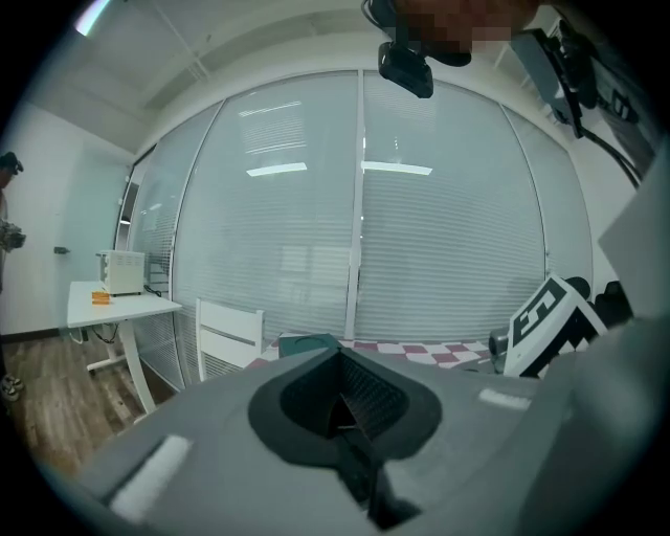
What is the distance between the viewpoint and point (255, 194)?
2.068 ft

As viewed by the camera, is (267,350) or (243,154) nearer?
(267,350)

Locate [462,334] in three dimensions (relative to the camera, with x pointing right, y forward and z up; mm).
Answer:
(507, 511, -269)

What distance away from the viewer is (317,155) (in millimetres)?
602

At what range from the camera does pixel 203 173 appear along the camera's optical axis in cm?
68.8

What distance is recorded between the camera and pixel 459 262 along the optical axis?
525 millimetres

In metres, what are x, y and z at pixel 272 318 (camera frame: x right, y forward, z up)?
(-0.260, 0.601, -0.207)

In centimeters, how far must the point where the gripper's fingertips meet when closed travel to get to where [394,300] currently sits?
49.2

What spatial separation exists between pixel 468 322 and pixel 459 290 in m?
0.147

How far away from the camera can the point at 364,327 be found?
561 millimetres

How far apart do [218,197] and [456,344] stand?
1242 mm

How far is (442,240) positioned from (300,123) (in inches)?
33.91

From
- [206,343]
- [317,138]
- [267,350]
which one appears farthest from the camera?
[317,138]

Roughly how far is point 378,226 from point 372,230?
1.14 inches

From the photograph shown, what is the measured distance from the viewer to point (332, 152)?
59.4 centimetres

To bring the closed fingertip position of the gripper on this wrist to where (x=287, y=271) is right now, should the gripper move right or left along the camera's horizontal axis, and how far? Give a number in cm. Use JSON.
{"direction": "left", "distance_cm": 20.0}

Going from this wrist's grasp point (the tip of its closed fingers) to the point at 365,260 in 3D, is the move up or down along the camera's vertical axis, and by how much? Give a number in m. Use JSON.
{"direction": "up", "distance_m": 0.082}

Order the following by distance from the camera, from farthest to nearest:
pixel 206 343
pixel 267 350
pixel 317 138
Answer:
pixel 317 138, pixel 206 343, pixel 267 350

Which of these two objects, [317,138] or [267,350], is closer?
[267,350]

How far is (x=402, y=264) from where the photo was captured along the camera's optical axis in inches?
21.79

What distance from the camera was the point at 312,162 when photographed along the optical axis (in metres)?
0.603

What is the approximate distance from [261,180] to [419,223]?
0.703 m

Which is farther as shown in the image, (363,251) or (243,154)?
(243,154)

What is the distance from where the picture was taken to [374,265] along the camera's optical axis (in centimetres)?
56.5

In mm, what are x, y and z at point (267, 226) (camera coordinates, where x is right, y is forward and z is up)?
(-288, 616, 173)

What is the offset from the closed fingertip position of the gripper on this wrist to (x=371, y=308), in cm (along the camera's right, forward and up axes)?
(11.8, 45.2, -9.5)

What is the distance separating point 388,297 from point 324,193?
1.557 feet
